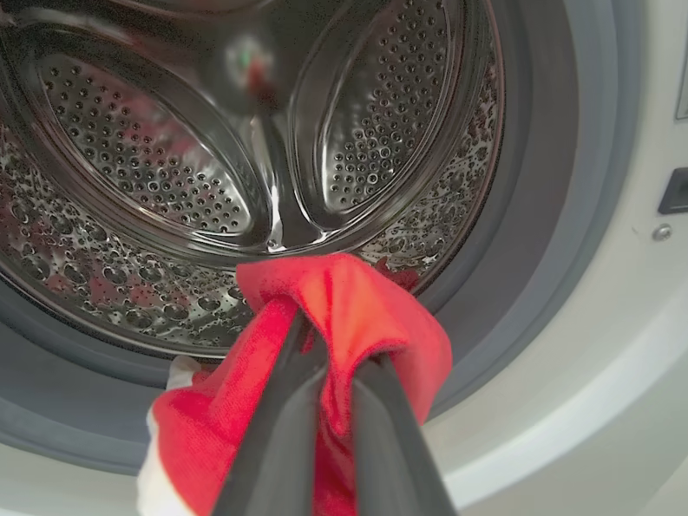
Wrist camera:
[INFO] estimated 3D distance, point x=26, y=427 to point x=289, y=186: 400 millimetres.
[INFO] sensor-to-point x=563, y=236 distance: 180 millimetres.
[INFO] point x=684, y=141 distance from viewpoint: 165 millimetres.
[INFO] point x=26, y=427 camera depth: 214 millimetres.
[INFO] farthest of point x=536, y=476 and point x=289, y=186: Point x=289, y=186.
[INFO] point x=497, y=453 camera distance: 268 millimetres.
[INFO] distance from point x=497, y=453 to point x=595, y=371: 82 millimetres.
